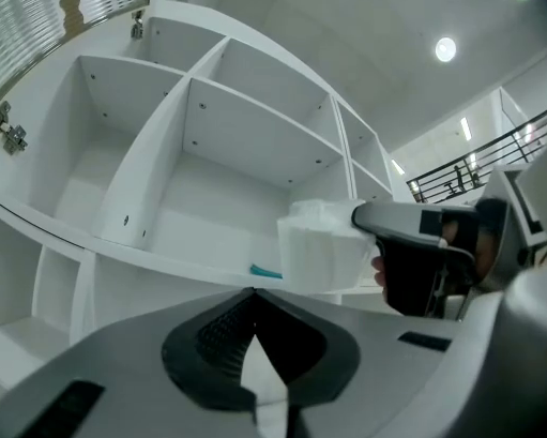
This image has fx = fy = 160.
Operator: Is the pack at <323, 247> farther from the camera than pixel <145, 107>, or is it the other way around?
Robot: pixel <145, 107>
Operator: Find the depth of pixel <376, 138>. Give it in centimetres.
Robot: 61.8 cm
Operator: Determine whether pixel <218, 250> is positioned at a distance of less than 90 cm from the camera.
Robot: yes
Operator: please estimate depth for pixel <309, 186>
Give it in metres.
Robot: 0.490 m
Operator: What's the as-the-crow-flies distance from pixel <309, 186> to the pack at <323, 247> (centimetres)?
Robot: 37.1 cm
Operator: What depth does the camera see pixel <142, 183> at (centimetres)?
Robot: 20.0 cm
